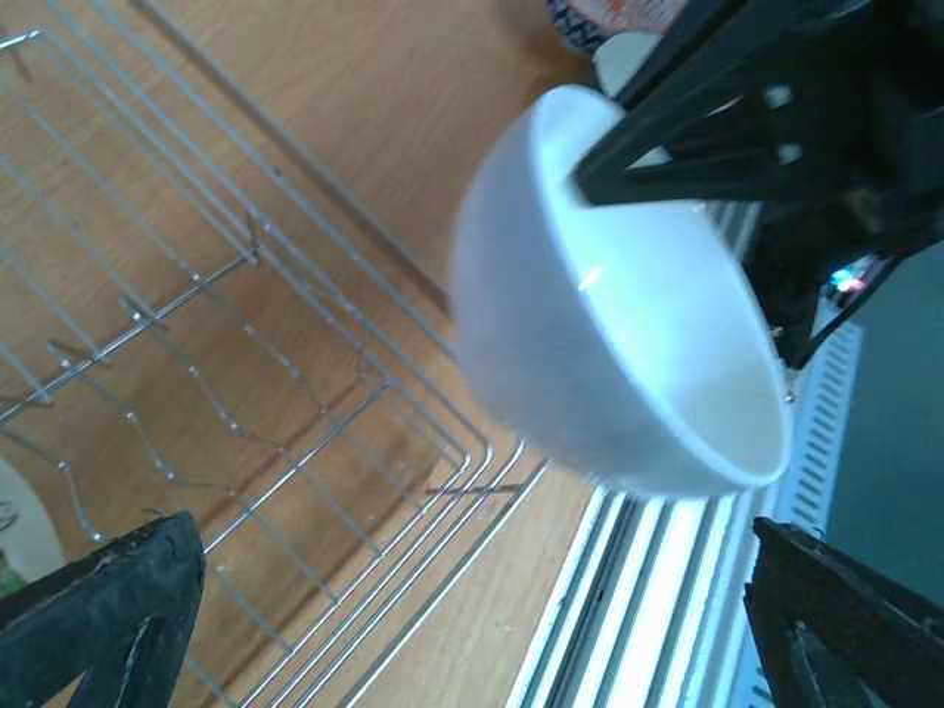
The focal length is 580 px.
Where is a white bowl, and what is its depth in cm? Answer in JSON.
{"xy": [614, 342], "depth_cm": 10.9}
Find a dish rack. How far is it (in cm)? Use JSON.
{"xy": [224, 350], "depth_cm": 33.1}
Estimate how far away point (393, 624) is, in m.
0.30
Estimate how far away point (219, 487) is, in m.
0.30
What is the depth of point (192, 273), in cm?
33.8
